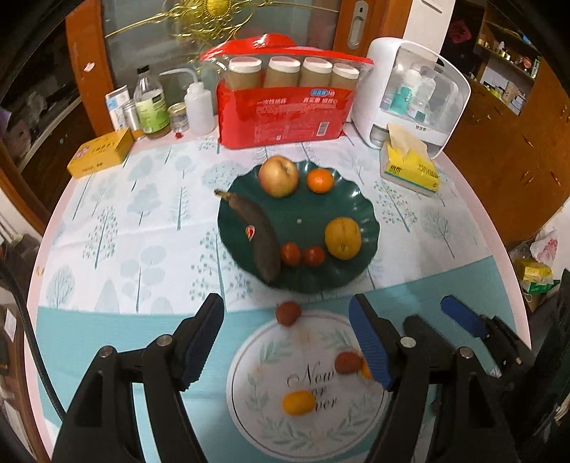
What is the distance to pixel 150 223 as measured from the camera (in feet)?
1.031

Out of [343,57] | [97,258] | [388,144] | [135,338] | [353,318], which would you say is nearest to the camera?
[353,318]

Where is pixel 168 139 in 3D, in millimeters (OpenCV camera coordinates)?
(-281, -251, 441)

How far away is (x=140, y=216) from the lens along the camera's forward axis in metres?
0.320

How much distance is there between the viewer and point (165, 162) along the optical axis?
395 millimetres

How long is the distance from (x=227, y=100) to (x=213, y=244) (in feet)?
0.807

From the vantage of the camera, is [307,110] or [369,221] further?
[307,110]

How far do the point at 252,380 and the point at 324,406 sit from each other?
0.093 meters

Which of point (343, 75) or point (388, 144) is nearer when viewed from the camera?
point (343, 75)

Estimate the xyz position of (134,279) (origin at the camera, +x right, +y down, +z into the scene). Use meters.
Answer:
(-0.219, 0.055, 0.264)

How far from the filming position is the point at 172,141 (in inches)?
17.20

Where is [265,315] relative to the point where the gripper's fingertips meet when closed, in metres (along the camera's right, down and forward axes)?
(-0.022, 0.056, 0.132)

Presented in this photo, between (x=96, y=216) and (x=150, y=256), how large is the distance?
0.606 ft

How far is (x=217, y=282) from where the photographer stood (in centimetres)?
27.7

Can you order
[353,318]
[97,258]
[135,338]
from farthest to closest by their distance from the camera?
[97,258] → [135,338] → [353,318]

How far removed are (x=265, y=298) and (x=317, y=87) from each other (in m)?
0.368

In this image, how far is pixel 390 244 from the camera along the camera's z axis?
1.097ft

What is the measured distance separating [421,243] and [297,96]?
1.142ft

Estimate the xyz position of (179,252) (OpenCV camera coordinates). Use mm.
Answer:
(-152, 16, 294)

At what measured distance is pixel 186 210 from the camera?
0.334 m

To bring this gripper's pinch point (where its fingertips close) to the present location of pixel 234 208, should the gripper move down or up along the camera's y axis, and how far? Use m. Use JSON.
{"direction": "up", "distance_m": 0.081}

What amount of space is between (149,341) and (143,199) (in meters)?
0.251

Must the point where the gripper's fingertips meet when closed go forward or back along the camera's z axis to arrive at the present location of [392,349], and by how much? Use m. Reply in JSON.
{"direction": "back", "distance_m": 0.061}

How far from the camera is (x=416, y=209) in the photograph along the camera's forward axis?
384mm

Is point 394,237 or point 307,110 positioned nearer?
point 394,237

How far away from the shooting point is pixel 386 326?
3.29 inches

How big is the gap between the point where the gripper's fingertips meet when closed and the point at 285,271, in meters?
0.154
